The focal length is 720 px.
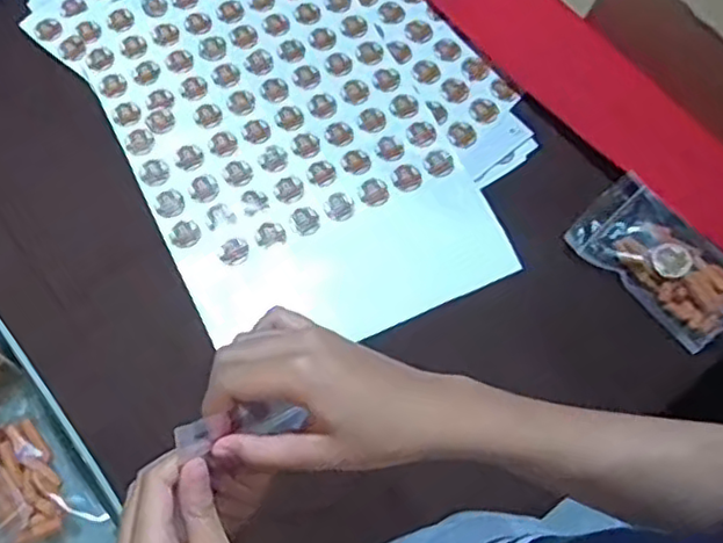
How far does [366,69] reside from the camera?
82.7cm

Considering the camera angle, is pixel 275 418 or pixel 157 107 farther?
pixel 157 107

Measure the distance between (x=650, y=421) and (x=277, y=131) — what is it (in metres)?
0.502

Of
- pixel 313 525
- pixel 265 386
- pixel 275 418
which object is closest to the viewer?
pixel 265 386

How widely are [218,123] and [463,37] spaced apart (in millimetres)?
295

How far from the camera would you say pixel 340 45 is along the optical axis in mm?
837

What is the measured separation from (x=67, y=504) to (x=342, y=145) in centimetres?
45.1

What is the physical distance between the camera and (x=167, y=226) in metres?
0.727

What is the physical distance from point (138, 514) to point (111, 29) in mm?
636

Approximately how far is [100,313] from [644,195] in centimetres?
56.0

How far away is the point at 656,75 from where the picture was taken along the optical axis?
819 millimetres

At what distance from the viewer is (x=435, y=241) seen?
763 mm

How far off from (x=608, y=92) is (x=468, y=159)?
6.01 inches

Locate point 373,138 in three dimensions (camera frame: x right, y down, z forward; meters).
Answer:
(0.011, -0.141, 0.793)

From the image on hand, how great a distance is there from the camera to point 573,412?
40.5 cm

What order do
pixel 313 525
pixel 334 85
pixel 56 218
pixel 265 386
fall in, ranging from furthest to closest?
pixel 334 85
pixel 56 218
pixel 313 525
pixel 265 386

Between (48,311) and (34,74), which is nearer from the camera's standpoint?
(48,311)

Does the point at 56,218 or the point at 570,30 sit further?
the point at 570,30

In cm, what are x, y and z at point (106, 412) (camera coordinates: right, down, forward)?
(-23.5, 13.0, 63.9)

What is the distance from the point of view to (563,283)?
30.04 inches

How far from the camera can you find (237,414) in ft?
1.215

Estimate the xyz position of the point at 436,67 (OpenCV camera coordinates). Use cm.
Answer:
(8.1, -22.6, 84.3)

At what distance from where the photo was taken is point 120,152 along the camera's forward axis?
0.753 metres
